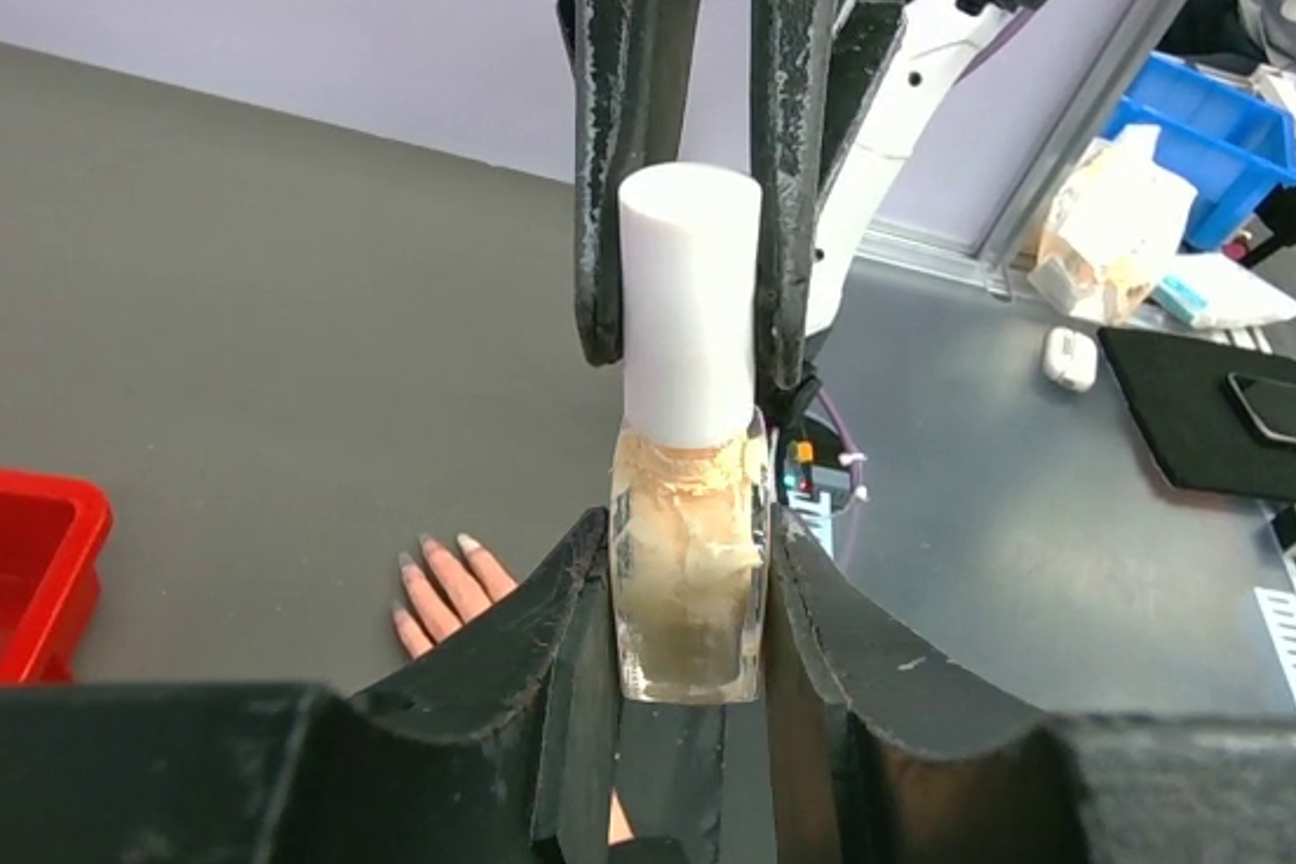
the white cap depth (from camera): 9.3 cm.
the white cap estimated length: 3.3 cm.
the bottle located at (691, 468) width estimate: 1.9 cm.
